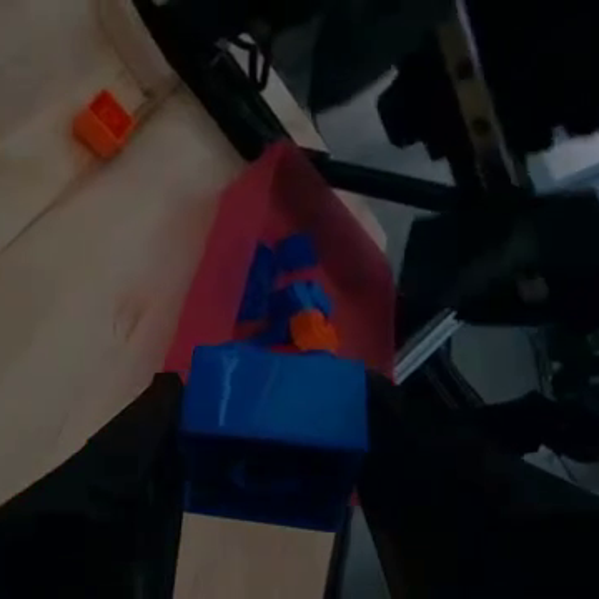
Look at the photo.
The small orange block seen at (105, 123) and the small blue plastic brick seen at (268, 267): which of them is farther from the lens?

The farther one is the small blue plastic brick.

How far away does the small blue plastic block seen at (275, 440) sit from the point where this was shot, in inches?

3.5 inches.

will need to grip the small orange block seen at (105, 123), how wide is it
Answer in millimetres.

Close to 35 millimetres.

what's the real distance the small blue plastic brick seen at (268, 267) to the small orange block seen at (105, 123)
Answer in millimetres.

Around 174 millimetres, point to point.

